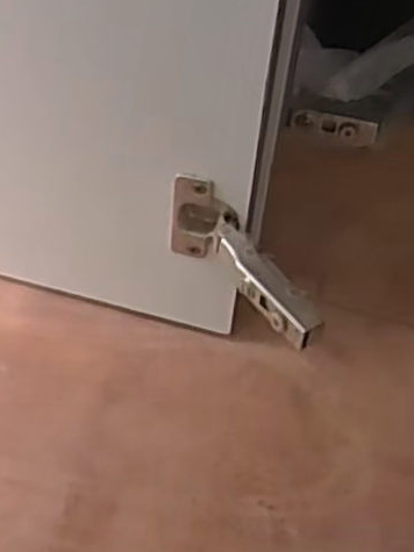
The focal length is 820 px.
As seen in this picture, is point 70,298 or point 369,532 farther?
point 70,298

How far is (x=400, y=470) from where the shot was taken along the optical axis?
485mm

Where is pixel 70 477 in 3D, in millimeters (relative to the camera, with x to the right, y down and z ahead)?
(-82, 119, 491)

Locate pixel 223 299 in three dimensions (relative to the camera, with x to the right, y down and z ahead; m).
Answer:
(0.010, 0.014, 0.513)

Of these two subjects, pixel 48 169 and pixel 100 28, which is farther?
pixel 48 169

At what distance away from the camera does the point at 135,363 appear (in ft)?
1.694

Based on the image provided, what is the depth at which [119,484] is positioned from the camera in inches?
19.31

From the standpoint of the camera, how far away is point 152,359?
20.35 inches

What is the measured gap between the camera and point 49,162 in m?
0.499

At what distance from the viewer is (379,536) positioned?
0.471 metres

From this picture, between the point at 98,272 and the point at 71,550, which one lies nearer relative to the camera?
the point at 71,550

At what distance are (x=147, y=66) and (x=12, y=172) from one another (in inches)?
5.02

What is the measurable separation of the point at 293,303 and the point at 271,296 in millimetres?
11

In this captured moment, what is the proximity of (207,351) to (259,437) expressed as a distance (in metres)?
0.061

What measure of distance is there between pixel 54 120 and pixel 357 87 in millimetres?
183

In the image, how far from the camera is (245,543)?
47.4cm

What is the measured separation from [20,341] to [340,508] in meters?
0.219

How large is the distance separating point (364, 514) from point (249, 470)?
69 mm

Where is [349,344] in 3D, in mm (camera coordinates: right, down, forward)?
(88, 42, 518)

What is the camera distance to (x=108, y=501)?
486 millimetres

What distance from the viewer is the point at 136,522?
48.1cm
